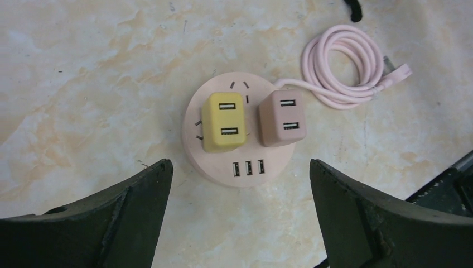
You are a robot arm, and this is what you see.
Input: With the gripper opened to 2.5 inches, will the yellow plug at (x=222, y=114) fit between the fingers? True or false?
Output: true
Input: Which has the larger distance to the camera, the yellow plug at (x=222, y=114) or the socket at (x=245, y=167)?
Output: the socket
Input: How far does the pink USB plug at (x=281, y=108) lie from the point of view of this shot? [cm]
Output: 18.2 centimetres
